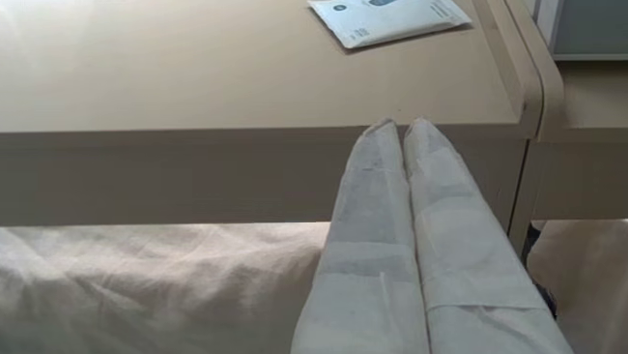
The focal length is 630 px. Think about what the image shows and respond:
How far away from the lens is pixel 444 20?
55.1 cm

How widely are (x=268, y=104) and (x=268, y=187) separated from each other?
63 mm

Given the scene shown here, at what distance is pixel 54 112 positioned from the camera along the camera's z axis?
1.577 feet

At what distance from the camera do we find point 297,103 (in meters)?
0.475

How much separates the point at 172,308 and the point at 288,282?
0.143m

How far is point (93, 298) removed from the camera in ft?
2.532

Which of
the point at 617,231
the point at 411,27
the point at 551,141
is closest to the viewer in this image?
the point at 551,141

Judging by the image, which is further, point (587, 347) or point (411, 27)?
point (587, 347)

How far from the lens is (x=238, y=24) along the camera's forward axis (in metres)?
0.575

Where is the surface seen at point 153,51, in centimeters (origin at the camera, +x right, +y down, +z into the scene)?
(-13.5, -10.6, 54.3)

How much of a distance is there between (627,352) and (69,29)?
72.3cm

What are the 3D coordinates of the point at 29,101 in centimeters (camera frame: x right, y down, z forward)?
(-21.6, -5.8, 49.4)

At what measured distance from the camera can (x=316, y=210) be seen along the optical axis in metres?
0.502

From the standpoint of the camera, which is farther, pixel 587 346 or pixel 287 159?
pixel 587 346

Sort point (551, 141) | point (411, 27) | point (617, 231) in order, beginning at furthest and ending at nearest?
point (617, 231) → point (411, 27) → point (551, 141)

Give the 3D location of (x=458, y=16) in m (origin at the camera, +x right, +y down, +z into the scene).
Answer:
(0.128, -0.141, 0.555)

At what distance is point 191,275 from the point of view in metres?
0.761

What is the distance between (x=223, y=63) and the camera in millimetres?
524

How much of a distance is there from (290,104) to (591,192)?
245mm

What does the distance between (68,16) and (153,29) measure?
9.1 cm

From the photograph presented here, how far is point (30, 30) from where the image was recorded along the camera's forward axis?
58.4 cm

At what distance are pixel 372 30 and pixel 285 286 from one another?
33.1 centimetres
